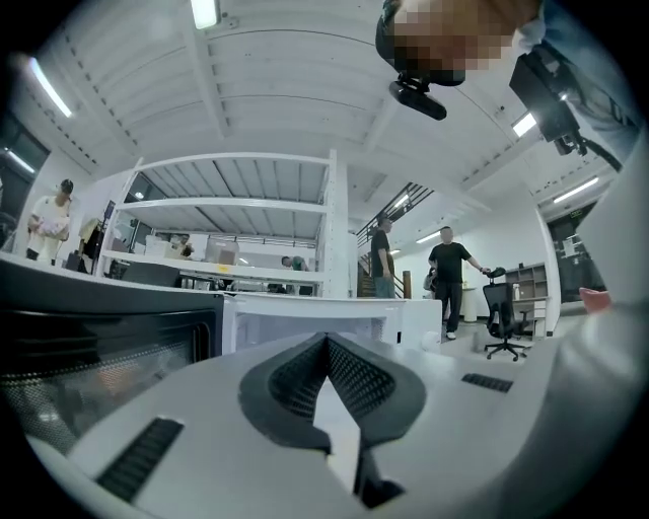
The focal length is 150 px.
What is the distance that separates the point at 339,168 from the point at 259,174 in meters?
0.884

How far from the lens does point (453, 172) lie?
189.3 cm

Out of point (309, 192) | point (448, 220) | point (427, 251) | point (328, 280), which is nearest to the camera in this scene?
point (328, 280)

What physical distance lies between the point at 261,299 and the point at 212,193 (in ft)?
5.670

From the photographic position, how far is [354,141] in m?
1.741

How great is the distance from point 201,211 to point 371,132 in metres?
1.990

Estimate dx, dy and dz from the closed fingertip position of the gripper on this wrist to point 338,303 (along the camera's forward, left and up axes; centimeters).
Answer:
(15.0, -1.7, -2.2)

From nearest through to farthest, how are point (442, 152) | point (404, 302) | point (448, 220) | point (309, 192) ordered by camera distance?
point (404, 302)
point (309, 192)
point (442, 152)
point (448, 220)

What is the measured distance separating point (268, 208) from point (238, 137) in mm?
1652

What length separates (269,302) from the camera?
23.6cm

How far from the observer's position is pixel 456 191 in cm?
207.2

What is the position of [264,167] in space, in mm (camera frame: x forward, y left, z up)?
(1073, 478, 742)

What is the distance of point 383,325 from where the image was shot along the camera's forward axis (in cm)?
27.9

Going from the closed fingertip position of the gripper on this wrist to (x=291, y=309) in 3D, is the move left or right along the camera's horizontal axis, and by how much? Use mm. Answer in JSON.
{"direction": "left", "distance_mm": 61}

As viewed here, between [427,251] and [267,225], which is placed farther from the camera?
[427,251]

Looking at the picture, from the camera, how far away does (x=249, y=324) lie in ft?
1.333

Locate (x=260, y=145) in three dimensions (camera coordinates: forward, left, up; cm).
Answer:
(161.4, 81.8, 147.8)

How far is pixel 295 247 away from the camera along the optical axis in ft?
20.470

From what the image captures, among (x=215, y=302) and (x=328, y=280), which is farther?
(x=328, y=280)

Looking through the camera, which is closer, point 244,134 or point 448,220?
point 244,134

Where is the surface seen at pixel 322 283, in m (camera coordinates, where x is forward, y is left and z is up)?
(0.824, 0.005, -0.126)

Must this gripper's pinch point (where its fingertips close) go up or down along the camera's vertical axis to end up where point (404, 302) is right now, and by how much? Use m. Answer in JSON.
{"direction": "down", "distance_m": 0.033}

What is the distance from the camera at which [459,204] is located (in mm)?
2649

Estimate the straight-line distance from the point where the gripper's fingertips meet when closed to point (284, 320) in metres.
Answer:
0.406

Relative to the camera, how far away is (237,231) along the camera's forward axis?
134.1cm

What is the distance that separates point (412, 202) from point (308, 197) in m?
3.519

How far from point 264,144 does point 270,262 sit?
4.796 m
